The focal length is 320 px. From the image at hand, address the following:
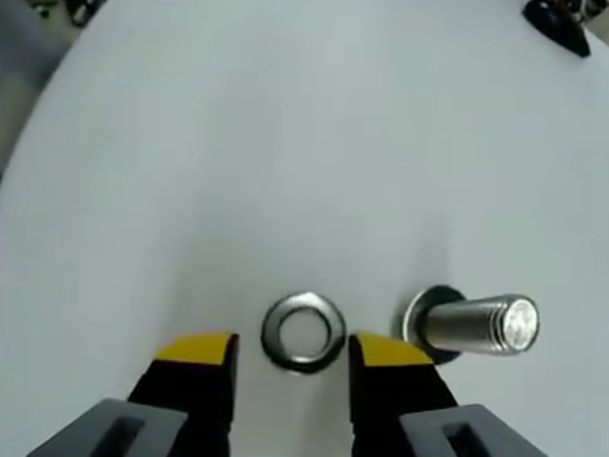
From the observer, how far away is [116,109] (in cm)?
15.1

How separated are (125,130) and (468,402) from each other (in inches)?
9.04

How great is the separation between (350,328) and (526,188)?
5.37 inches

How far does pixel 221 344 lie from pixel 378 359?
4.9cm

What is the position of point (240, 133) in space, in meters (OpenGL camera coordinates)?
(-0.032, 0.048, -0.152)

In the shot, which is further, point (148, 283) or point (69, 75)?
point (69, 75)

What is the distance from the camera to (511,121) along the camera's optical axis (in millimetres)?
172

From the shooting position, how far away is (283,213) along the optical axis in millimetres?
143

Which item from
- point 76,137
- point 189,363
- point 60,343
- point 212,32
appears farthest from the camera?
point 212,32

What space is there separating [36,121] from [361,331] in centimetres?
23.2

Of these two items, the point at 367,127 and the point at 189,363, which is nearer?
the point at 189,363

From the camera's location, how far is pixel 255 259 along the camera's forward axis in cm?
13.6

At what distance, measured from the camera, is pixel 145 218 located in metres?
0.136

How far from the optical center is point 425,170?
155 millimetres

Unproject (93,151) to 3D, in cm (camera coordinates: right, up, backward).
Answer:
(-11.7, 4.1, -14.3)

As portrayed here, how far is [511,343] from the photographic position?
0.232 feet

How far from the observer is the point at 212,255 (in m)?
0.135
